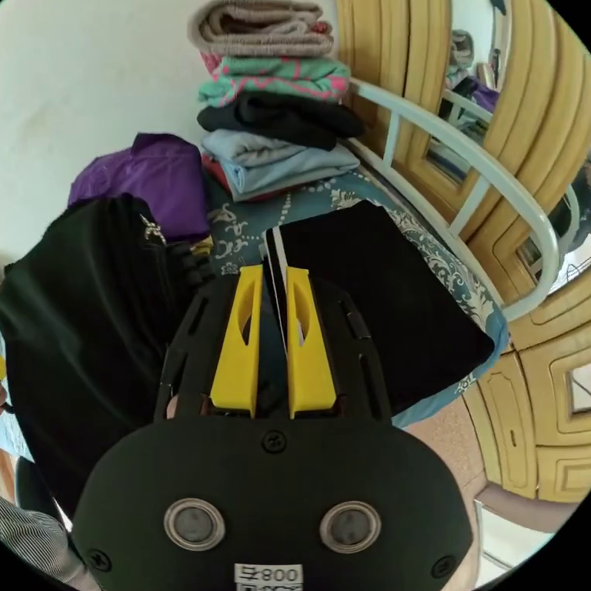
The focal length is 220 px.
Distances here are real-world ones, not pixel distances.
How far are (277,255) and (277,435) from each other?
0.296 metres

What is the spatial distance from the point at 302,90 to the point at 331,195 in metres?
0.250

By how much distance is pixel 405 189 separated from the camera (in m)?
0.449

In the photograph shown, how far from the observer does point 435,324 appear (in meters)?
0.294

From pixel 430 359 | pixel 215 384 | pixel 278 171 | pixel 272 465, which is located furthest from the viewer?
pixel 278 171

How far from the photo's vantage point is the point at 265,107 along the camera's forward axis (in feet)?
0.970

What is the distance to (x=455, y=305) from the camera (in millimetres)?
307

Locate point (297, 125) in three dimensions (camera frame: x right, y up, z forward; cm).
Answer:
(1.0, 33.0, 34.0)

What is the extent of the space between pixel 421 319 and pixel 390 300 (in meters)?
0.057

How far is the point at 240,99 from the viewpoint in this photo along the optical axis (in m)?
0.283

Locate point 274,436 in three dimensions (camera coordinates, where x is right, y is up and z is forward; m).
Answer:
(-0.005, -0.037, 0.050)

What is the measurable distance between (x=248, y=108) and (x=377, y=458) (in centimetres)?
45.5

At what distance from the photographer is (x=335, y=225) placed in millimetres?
358

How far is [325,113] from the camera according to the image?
1.123 feet

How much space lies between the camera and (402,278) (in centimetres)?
32.3

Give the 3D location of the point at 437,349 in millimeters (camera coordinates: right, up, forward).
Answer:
(211, -83, 279)

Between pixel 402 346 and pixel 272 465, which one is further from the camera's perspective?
pixel 402 346

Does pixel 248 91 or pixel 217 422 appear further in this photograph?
pixel 248 91

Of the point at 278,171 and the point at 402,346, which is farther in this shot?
the point at 278,171

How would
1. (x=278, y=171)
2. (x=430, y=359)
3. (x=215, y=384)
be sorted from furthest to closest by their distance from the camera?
(x=278, y=171) > (x=430, y=359) > (x=215, y=384)

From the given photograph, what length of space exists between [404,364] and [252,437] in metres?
0.283

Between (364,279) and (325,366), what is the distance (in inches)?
10.59

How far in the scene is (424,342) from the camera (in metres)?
0.283
